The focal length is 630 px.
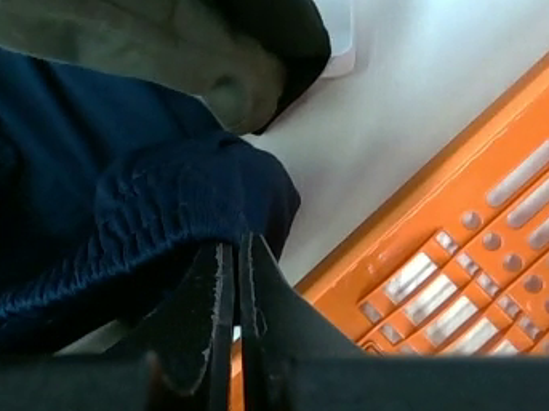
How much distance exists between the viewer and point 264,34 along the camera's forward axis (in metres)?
0.276

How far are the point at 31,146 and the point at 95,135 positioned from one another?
0.046m

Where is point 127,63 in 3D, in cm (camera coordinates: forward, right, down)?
(21.9, -5.3, -5.1)

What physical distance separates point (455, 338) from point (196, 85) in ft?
0.681

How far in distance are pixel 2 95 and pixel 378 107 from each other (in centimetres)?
23.8

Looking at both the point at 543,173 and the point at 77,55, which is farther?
the point at 543,173

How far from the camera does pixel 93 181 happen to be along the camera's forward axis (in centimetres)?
37.9

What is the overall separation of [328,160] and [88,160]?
14.6cm

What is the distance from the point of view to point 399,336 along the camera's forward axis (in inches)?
14.39

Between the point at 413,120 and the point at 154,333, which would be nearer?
the point at 154,333

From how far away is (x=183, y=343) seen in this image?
85mm

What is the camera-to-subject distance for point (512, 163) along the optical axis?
355 millimetres

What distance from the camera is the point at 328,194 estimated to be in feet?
1.251

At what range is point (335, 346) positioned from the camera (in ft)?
0.277

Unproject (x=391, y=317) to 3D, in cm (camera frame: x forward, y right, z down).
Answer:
(36.6, 6.6, 6.3)

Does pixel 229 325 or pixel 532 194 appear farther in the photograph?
pixel 532 194

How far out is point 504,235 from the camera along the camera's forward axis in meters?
0.356

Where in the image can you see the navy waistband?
(175,200)
